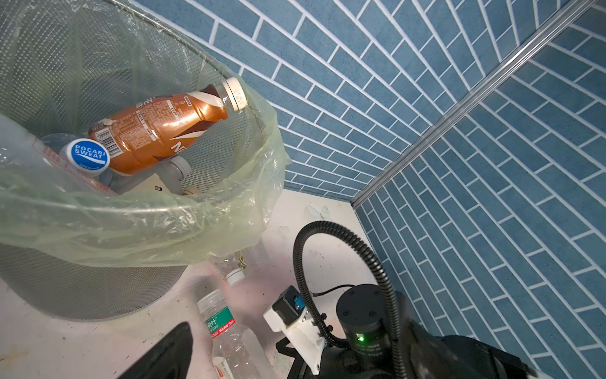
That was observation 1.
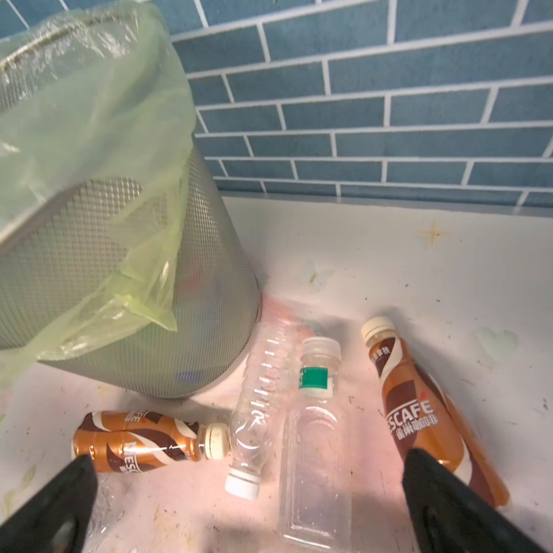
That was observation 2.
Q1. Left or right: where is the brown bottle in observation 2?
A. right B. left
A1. A. right

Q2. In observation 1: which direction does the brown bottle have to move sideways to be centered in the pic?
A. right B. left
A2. A. right

